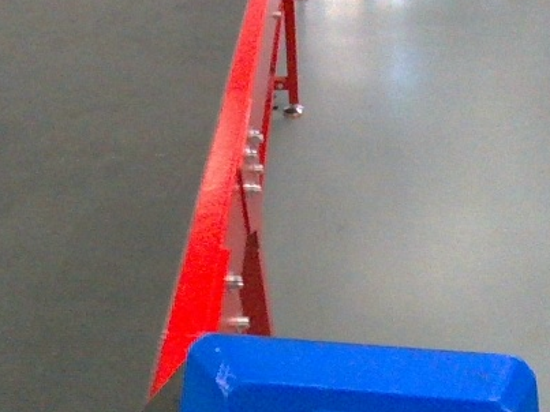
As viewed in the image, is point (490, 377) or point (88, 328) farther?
point (88, 328)

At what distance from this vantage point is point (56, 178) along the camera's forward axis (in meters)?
0.573

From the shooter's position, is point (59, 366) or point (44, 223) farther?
point (44, 223)

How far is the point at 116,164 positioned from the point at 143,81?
201mm

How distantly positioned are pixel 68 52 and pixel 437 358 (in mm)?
876

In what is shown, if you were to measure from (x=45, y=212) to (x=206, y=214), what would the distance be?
15.8cm

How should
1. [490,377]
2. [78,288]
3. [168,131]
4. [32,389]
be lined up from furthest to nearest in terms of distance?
[168,131]
[78,288]
[32,389]
[490,377]

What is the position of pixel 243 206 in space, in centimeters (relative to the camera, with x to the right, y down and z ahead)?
(-3.3, 0.1, 57.7)

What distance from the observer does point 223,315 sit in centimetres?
41.9

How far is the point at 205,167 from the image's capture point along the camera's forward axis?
22.43 inches

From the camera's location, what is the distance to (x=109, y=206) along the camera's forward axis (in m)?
0.526

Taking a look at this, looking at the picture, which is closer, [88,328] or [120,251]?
[88,328]

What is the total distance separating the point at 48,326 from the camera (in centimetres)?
40.9

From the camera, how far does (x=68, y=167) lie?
0.589m

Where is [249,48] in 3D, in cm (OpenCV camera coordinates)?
(-3.7, -22.4, 80.3)

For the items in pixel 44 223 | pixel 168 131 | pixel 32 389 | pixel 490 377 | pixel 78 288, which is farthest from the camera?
pixel 168 131

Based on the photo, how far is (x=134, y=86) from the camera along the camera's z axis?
0.734 metres

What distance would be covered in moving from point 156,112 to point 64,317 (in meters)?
0.324

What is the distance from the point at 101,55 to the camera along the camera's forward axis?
82.4 centimetres

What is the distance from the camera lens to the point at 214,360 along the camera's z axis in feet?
0.217

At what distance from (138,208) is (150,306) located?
0.131m

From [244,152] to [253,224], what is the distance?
8.2 cm

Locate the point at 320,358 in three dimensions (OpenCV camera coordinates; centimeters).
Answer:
(0.5, 1.9, 6.6)
